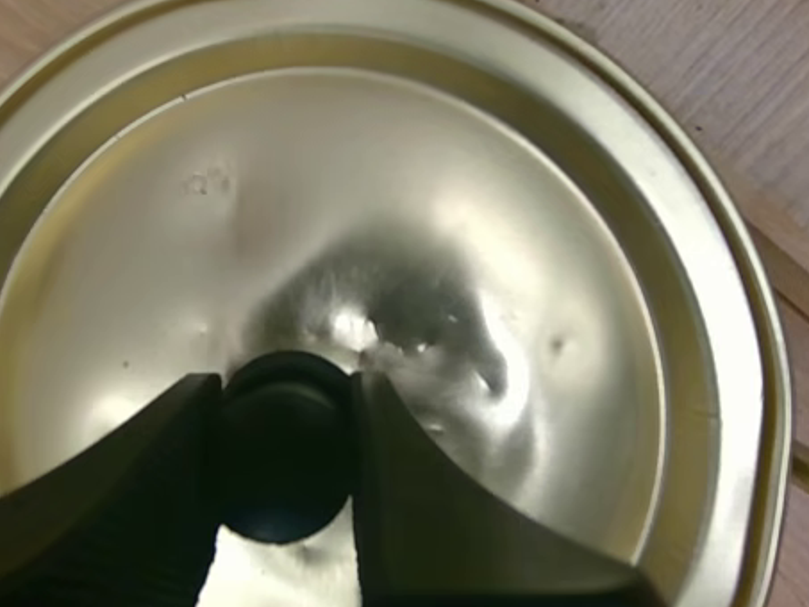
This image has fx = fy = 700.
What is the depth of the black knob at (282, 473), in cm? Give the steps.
True span ≈ 3.3 cm
Opposite edges: (282, 352), (282, 545)
Apparent span = 545 - 352 = 193 px
Distance = focal length * true span / apparent span = 700 * 3.3 / 193 = 12.0 cm
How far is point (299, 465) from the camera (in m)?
0.113
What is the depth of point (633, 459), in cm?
13.1
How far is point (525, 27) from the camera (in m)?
0.129
